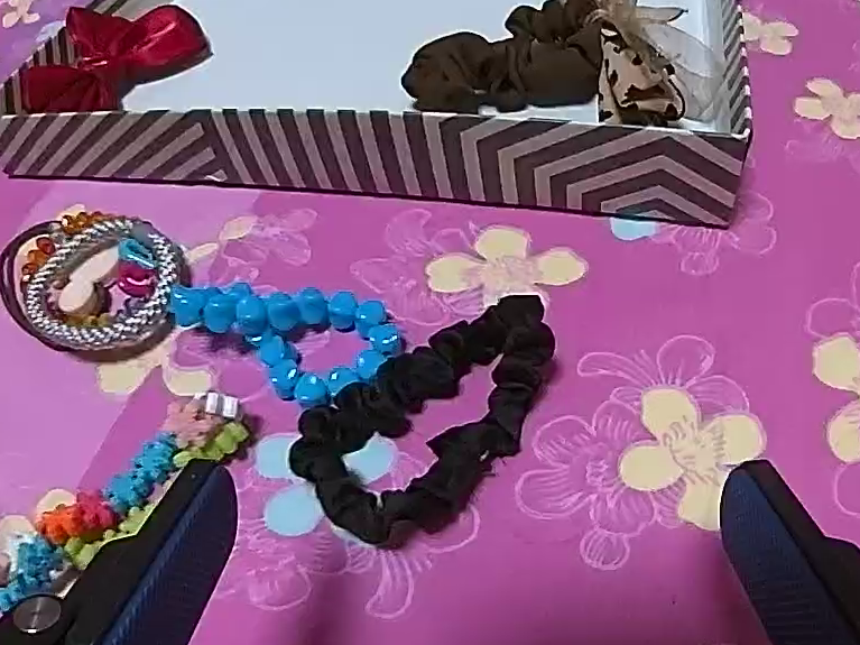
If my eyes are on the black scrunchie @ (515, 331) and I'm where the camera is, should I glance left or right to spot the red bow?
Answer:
left
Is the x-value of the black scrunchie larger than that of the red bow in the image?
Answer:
yes
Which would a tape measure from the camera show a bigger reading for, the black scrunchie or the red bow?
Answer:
the red bow
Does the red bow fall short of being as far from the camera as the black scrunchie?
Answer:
no
